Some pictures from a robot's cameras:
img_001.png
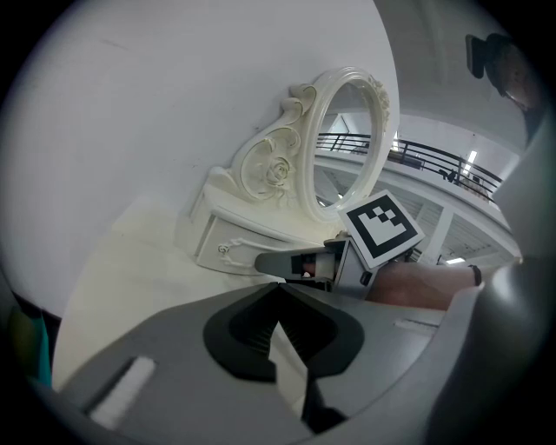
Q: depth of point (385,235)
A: roughly 9.3 centimeters
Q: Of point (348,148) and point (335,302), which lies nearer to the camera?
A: point (335,302)
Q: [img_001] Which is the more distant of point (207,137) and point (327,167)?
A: point (327,167)
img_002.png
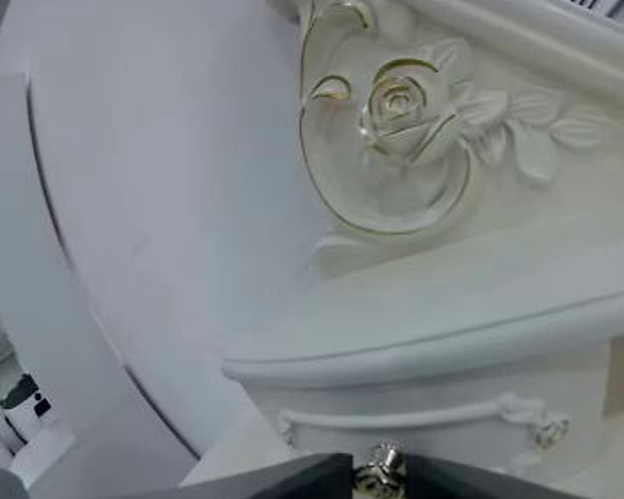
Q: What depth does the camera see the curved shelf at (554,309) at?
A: roughly 5.1 centimeters
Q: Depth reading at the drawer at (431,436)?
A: roughly 8.0 centimeters
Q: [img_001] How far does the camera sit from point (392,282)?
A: roughly 8.1 centimeters
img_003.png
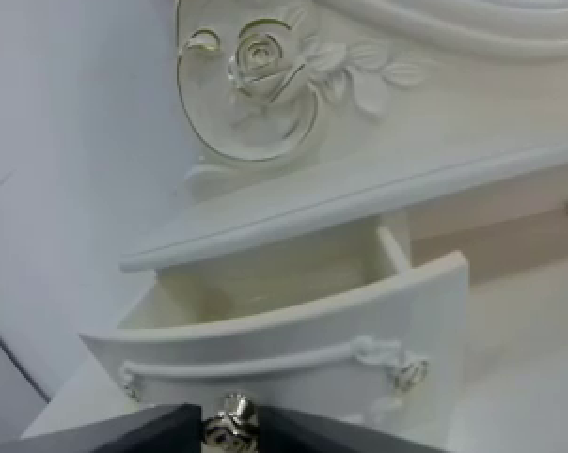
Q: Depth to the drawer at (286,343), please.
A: roughly 9.8 centimeters
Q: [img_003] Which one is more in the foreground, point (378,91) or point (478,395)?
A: point (478,395)
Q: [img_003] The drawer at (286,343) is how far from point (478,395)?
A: roughly 12.1 centimeters
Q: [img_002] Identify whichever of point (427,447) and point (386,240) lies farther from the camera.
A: point (386,240)
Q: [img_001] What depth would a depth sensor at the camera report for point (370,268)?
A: roughly 8.6 centimeters
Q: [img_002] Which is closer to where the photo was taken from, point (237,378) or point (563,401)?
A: point (563,401)
